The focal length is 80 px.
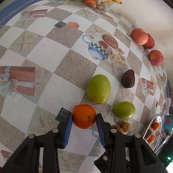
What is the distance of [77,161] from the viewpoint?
0.379ft

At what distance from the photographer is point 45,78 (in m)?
0.124

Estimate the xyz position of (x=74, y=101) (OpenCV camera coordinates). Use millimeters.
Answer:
(-20, 26, 135)

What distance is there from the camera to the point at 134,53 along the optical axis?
21.4cm

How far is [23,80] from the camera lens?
0.354 feet

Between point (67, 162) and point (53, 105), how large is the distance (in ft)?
0.405

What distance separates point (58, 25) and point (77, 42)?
6.8cm

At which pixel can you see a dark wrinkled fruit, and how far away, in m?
(128, 80), 0.154 m

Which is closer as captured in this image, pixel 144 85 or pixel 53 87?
pixel 53 87

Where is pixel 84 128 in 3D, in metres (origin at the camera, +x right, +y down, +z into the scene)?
(-0.002, 0.061, 0.110)

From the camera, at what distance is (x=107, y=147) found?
2.30 inches

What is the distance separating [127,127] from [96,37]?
219 millimetres

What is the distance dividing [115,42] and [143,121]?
0.840ft

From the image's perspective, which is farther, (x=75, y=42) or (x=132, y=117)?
(x=132, y=117)

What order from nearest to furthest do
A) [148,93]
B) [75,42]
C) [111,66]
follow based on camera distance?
[75,42]
[111,66]
[148,93]

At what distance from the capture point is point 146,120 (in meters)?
0.211

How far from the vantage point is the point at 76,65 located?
14.6 centimetres

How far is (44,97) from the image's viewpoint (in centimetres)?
11.8
